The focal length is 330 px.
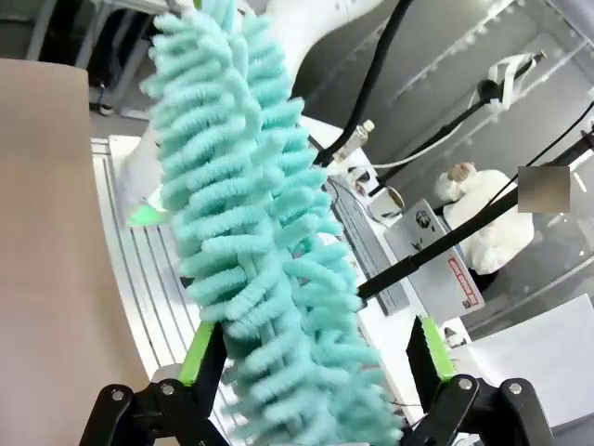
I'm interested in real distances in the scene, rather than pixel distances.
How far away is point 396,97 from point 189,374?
2.208 metres

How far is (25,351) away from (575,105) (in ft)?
7.751

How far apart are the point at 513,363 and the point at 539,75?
5.932 ft

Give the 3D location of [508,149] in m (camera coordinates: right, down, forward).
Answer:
(1.207, -0.541, 1.678)

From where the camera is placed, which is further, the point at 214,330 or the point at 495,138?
the point at 495,138

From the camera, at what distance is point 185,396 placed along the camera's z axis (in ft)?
0.296

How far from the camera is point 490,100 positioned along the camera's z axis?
925 millimetres

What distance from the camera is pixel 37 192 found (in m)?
0.393

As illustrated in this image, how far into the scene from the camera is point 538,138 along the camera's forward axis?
1.556 metres

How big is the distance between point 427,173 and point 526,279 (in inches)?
36.59

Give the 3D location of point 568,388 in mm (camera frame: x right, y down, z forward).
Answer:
(599, 335, 534)

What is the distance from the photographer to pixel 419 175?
79.17 inches

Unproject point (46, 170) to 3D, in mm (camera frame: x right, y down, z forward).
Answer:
(-417, -114, 423)

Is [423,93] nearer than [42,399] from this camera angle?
No

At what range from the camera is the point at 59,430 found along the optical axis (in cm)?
25.4

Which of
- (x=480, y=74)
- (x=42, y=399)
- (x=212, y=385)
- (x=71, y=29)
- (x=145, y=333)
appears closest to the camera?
(x=212, y=385)

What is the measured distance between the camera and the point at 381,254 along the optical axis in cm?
92.7

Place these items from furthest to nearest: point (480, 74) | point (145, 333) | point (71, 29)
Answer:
point (480, 74) > point (71, 29) > point (145, 333)

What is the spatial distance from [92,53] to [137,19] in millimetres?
318

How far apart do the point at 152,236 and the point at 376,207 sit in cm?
68.0

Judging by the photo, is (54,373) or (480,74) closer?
(54,373)

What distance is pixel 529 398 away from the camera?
0.076m

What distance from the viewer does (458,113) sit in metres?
1.795
